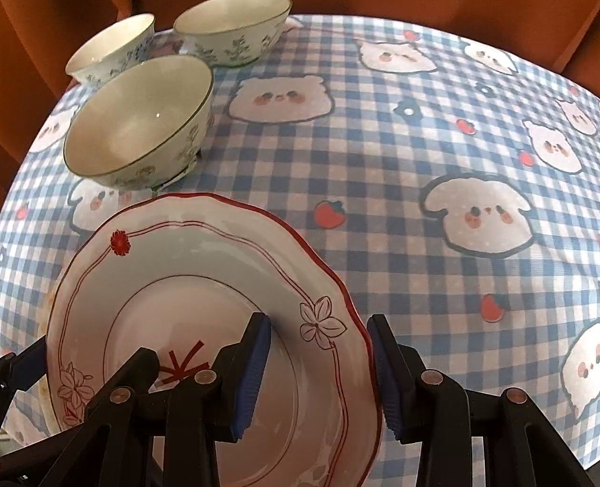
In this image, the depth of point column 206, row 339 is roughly 13.0 cm.
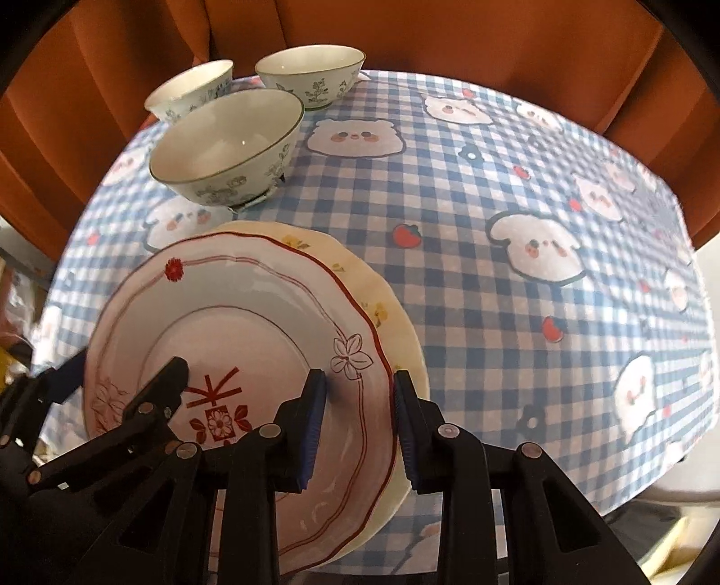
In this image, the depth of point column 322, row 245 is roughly 15.3 cm.
